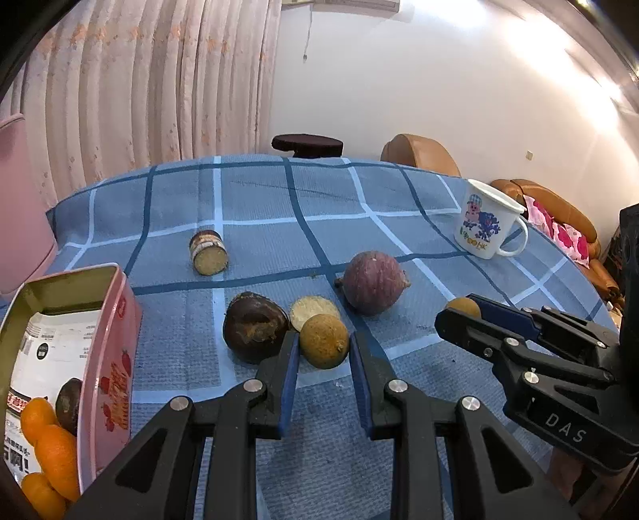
What is the depth value of point (374, 103), in cm? No need to be exact.
196 cm
Less than 60 cm between the lens and point (197, 178)? Return a boolean.
True
Now find how far point (241, 309) is from point (196, 131). (Unit: cm) No need to be exact.
156 cm
Give the 3D distance separating point (511, 261) and point (197, 178). (Unit: cm) No need to be exact.
50 cm
distance point (141, 273) and point (440, 293)
(Unit: cm) No need to be exact.
30 cm
Which has the larger distance to the camera, point (511, 261) or point (141, 273)?
Point (511, 261)
Please identify which of point (241, 309) and point (196, 131) is nearest the camera.
Point (241, 309)
Less than 9 cm from the camera: is that where point (440, 293) is? Return a boolean.
False
